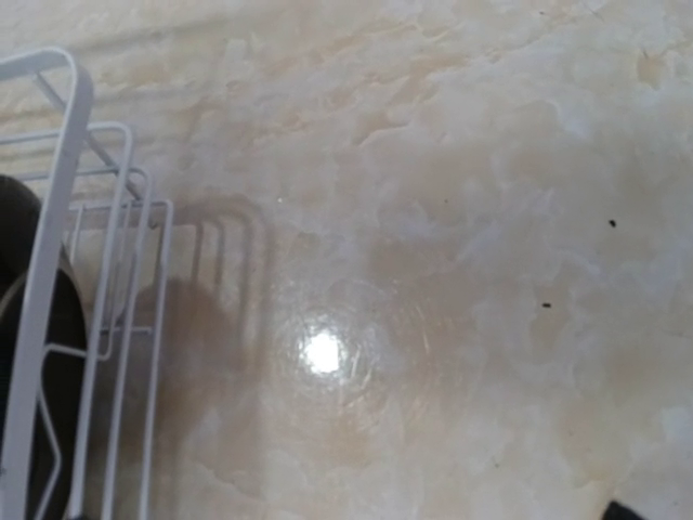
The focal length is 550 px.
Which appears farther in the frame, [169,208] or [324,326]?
[169,208]

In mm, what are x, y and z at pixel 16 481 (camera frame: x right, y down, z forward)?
(-87, 59, 130)

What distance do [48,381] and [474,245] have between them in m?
0.179

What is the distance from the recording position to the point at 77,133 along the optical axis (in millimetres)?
159

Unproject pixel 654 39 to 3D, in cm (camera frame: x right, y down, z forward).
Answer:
(15.8, -11.2, 24.5)

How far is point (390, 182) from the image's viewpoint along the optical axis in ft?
0.829

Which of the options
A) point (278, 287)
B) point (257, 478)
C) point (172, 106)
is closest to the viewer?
point (257, 478)

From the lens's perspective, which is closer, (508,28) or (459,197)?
(459,197)

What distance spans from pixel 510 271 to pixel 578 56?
11.7 cm

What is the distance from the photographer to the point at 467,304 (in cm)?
22.9

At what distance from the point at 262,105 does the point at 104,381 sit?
0.160 metres

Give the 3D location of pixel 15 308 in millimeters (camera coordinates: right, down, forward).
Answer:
(-92, 13, 142)

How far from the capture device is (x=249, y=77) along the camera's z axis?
288mm

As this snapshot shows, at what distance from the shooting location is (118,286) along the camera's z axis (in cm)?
26.5

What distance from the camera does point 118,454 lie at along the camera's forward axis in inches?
9.52

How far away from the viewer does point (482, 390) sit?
218mm

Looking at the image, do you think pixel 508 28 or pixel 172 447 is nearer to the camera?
pixel 172 447

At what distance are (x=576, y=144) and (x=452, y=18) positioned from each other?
3.74 inches

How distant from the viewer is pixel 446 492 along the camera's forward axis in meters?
0.209

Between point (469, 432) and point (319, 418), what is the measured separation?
6.2 cm

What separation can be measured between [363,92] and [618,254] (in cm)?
14.3

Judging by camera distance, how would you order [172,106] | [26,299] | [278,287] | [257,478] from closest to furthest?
1. [26,299]
2. [257,478]
3. [278,287]
4. [172,106]

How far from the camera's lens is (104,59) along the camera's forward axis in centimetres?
31.9
